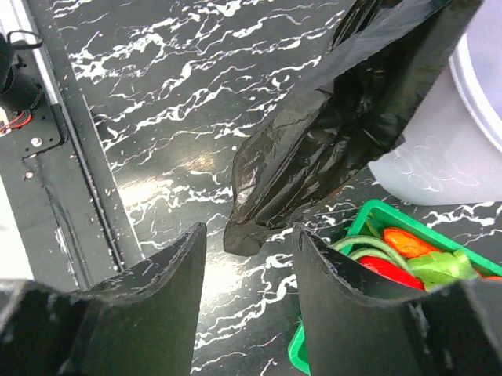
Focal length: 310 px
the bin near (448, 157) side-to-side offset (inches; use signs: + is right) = 8
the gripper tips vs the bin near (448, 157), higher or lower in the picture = lower
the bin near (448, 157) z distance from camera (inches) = 12
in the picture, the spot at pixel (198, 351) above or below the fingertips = below
